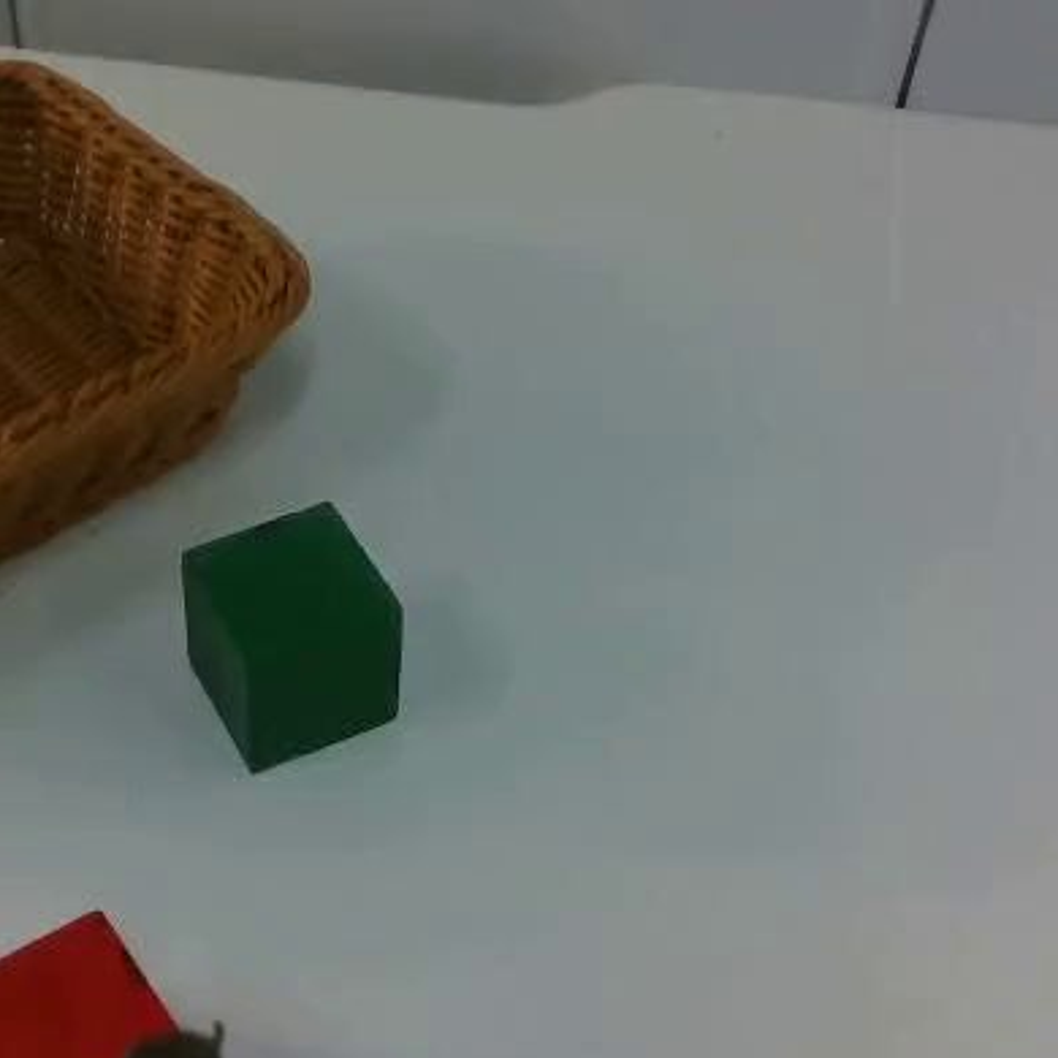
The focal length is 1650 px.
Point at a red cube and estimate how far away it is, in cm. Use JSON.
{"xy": [31, 1037], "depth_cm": 37.6}
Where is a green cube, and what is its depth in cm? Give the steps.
Pixel: (288, 609)
Endpoints: (256, 528), (335, 742)
Apparent span = √((335 - 256)² + (742 - 528)²) = 228 px
Physical span ≈ 6.6 cm
Depth = focal length · physical span / apparent span = 1650 · 6.6 / 228 = 47.8 cm
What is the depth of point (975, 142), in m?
0.685
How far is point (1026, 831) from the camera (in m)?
0.465
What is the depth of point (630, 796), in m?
0.474
